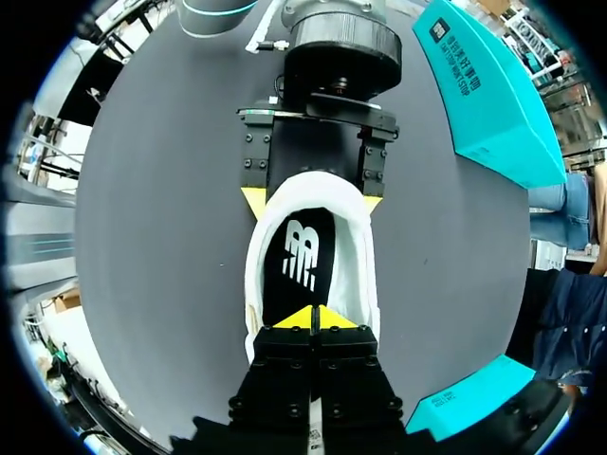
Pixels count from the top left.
<question>Is the surface at (x=367, y=176) nearer the camera than the surface at (x=177, y=359), or is it the reverse?</question>
<answer>the surface at (x=367, y=176)</answer>
<question>Given the surface at (x=469, y=247) and the black insole at (x=308, y=250), return the one farther from the camera.</question>
<answer>the surface at (x=469, y=247)</answer>
<question>dist the surface at (x=303, y=123) to the black insole at (x=308, y=250)?</question>
<answer>about 5.6 in</answer>
<question>Distance from the surface at (x=177, y=359) to the surface at (x=204, y=201)?</question>
<answer>about 8.6 in</answer>
<question>Determine whether the surface at (x=204, y=201) is positioned at a distance of less than 5 in from the camera. True or false?</question>
<answer>false</answer>
<question>Looking at this photo, is the surface at (x=209, y=228) farther from the camera than the surface at (x=419, y=160)? True or false?</question>
<answer>false</answer>
